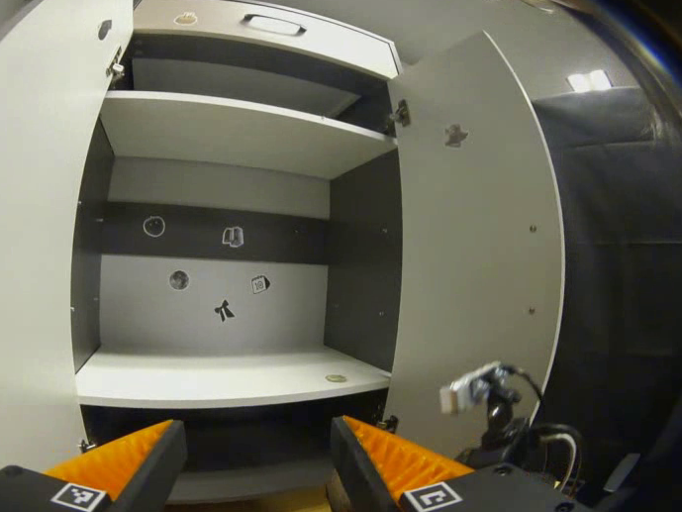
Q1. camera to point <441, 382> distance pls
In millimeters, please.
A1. 410 mm

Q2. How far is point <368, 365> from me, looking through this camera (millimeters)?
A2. 578 mm

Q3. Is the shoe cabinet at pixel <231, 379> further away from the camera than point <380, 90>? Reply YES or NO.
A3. NO

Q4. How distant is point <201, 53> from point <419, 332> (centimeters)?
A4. 68.1 cm

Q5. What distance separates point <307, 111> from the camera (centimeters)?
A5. 73.5 cm

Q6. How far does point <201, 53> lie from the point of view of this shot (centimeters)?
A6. 44.9 cm

